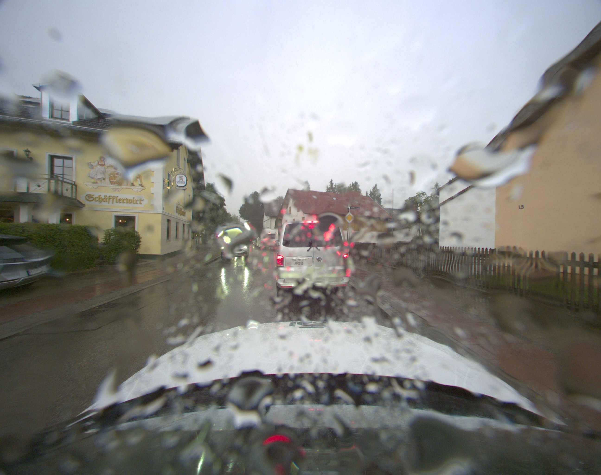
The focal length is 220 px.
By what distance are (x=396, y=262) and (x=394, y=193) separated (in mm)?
16839

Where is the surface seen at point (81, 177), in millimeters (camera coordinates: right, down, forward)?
(-11848, -3068, 11964)

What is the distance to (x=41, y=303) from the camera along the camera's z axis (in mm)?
5504

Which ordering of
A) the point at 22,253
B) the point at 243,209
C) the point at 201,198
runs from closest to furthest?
the point at 22,253, the point at 201,198, the point at 243,209

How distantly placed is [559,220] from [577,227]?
0.41 meters

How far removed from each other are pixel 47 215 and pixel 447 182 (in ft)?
101

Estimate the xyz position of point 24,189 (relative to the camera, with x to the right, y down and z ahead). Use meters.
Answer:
(-12.77, -2.09, 10.25)

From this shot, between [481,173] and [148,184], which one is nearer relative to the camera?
[481,173]

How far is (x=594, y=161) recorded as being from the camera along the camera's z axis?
18.9 ft

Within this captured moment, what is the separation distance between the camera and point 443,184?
78.2 ft

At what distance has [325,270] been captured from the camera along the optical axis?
5365 millimetres

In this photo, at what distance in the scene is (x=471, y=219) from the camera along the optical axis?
727 inches

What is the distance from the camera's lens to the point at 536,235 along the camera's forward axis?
22.6 ft

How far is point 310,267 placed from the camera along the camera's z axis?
5.34 m

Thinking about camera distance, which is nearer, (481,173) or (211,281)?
(211,281)

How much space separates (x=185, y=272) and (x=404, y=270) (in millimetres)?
9619

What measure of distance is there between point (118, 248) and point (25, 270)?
17.7ft

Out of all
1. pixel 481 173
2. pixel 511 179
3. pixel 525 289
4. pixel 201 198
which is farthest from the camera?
pixel 201 198

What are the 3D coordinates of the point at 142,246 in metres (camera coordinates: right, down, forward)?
(-9.27, 0.57, 12.84)

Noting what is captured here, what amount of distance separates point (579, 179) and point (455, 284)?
4.28 m

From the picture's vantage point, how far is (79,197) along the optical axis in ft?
39.2

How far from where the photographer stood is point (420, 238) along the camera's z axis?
26131 millimetres

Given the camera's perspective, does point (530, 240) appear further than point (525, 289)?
Yes
